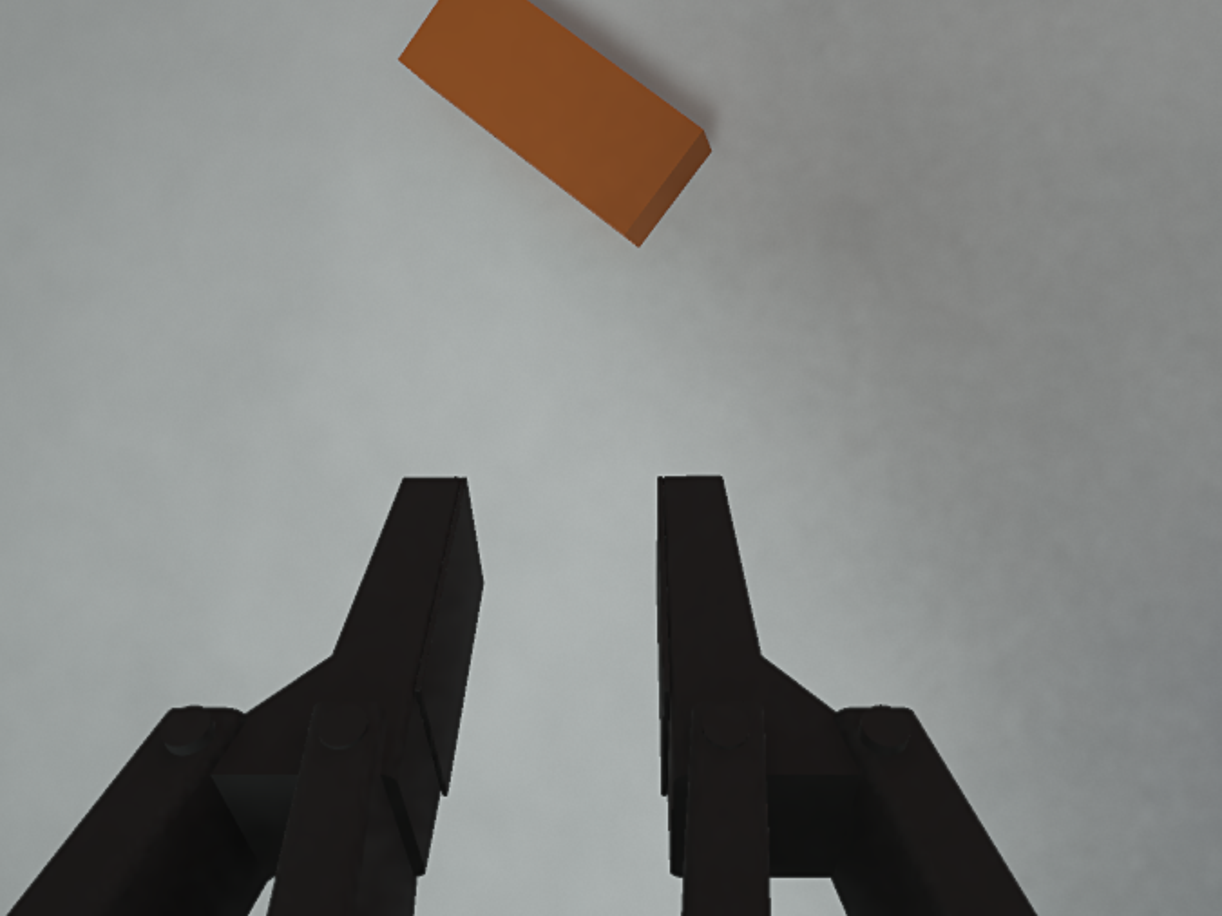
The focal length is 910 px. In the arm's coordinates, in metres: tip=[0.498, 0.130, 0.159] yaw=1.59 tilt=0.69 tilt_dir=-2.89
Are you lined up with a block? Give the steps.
Block: pixel (556, 102)
Where the gripper would land, going straight down: (708, 467)
Offset right in the image ~ -0.043 m
Offset up in the image ~ 0.112 m
Image right, in the arm's axes = (cos(yaw), sin(yaw)) = (cos(1.59), sin(1.59)) = (-0.019, 1.000)
Image up, in the arm's axes = (-sin(yaw), cos(yaw)) = (-1.000, -0.019)
Move = offset right * image right + offset up * image up = -0.043 * (-0.019, 1.000) + 0.112 * (-1.000, -0.019) = (-0.111, -0.045) m
New position = tip + move = (0.498, 0.130) + (-0.111, -0.045) = (0.387, 0.085) m
Distance to move = sqrt((-0.111)**2 + (-0.045)**2) = 0.120 m
Lined up (within 0.02 m)? 0.120 >= 0.02, so no
